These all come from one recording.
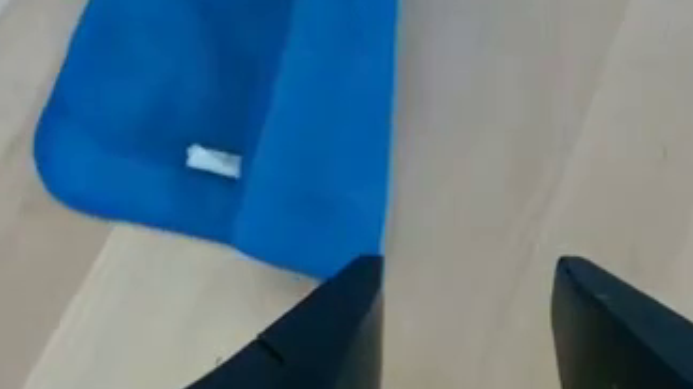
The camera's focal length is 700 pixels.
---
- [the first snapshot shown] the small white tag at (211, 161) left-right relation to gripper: left
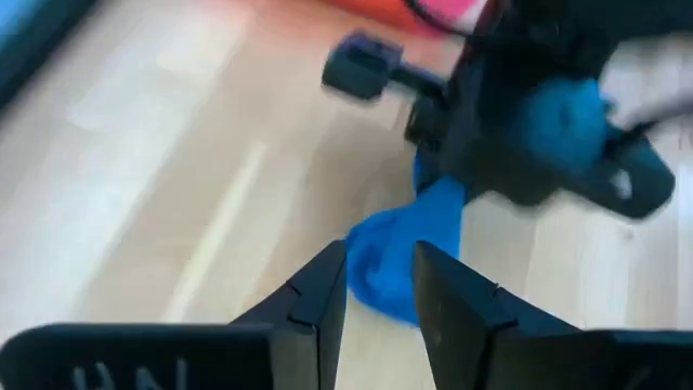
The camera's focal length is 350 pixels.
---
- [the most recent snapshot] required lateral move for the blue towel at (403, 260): right
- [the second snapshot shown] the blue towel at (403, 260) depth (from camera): 21 centimetres
